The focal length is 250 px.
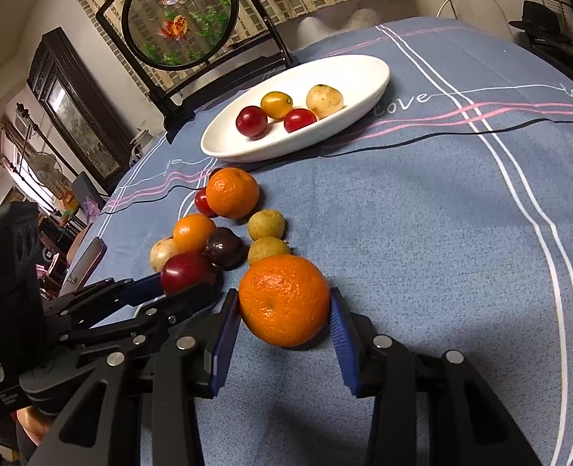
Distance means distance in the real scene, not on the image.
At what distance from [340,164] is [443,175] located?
81 mm

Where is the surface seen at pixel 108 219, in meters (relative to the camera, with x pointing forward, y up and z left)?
(0.430, 0.028, 0.378)

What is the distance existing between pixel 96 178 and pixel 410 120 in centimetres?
218.4

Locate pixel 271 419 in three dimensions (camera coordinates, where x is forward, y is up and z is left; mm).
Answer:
(102, -95, 8)

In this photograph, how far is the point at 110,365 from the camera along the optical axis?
0.058 meters

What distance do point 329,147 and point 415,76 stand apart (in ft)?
0.523

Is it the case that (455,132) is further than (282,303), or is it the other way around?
(455,132)

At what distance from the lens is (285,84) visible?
0.355 m

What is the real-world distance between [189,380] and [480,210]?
6.46 inches

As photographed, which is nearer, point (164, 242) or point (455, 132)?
point (455, 132)

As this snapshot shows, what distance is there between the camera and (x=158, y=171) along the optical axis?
0.434 m

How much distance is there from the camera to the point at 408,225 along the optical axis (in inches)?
5.29

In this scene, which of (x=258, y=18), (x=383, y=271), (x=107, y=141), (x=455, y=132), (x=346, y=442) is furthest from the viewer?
(x=107, y=141)

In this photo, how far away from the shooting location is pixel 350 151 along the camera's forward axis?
0.202 metres

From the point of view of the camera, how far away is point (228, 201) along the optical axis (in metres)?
0.193

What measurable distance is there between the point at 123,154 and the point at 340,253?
1703 mm

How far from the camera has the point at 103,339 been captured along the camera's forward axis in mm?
95

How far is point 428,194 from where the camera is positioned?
139 mm

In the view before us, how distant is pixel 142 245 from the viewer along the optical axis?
0.923 ft

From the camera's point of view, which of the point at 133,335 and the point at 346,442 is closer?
the point at 346,442

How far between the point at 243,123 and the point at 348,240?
19.8cm

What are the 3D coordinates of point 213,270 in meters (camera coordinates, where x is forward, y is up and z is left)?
(0.175, -0.028, 0.053)

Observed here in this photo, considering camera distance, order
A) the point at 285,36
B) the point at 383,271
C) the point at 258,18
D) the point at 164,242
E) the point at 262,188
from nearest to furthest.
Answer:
the point at 383,271 < the point at 164,242 < the point at 262,188 < the point at 258,18 < the point at 285,36
